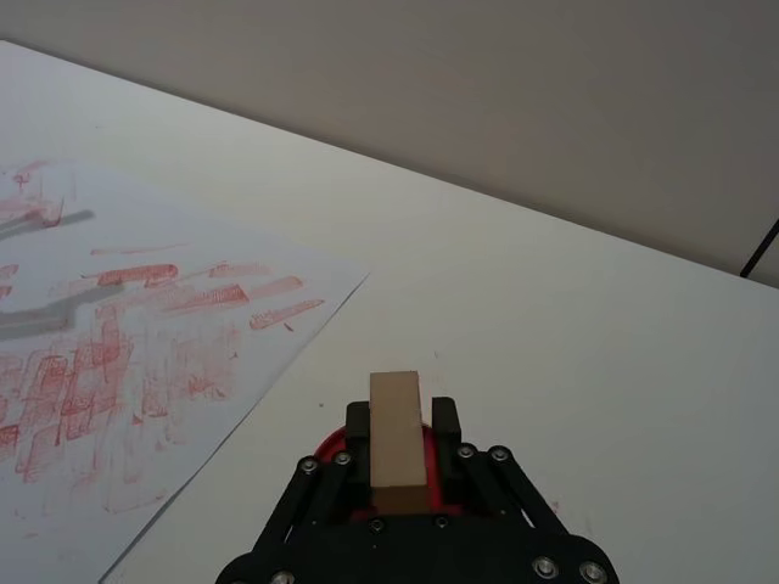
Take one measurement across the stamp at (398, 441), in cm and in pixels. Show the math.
Physical size: about 1.6 cm
Opposite edges: (371, 444), (423, 440)
Size in the image = sqrt((423 - 371)^2 + (444 - 440)^2) = 52 px
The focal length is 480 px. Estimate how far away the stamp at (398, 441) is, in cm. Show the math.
Depth = focal length * physical size / size in the image = 480 * 1.6 / 52 = 14.8 cm
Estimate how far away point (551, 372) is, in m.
0.242
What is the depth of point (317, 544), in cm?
10.3
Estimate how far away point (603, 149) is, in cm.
32.4
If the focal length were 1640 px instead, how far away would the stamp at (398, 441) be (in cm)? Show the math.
Depth = focal length * physical size / size in the image = 1640 * 1.6 / 52 = 50.5 cm
